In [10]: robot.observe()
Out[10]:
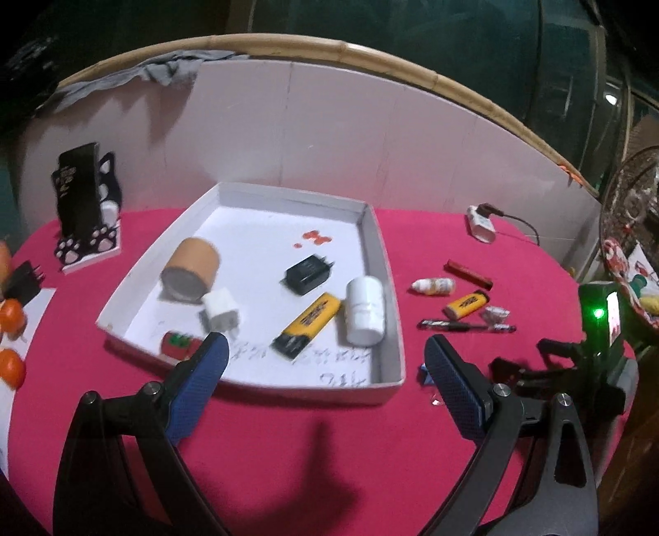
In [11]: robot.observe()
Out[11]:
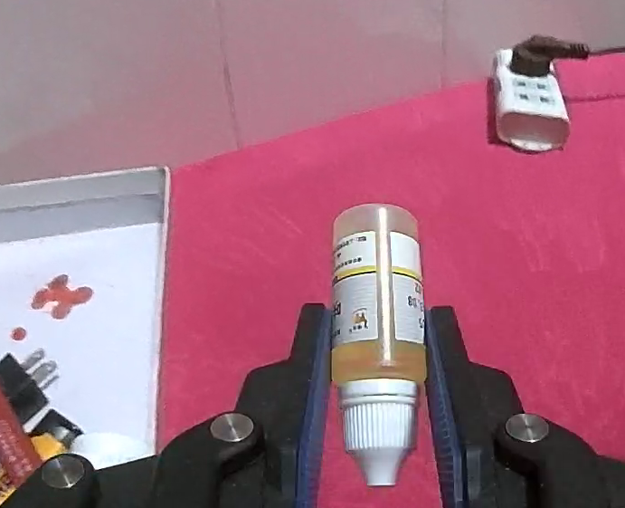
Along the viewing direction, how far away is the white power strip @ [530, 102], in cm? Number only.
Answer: 38.5
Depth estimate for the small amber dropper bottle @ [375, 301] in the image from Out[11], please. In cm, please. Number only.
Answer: 11.2
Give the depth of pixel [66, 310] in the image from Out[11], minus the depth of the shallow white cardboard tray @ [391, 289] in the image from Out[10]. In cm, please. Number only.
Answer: 7.2
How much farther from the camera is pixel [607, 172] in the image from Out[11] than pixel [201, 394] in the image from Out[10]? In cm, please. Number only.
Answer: 27.8
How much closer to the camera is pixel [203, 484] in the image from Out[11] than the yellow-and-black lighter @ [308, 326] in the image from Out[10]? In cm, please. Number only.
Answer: 14.3
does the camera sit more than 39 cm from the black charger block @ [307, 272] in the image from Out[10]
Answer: No.
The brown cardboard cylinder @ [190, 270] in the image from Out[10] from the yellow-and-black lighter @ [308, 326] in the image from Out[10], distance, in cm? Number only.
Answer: 11.4
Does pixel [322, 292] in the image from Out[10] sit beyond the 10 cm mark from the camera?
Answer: Yes.
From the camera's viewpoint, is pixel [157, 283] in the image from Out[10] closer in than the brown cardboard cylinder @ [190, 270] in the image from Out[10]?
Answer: No.
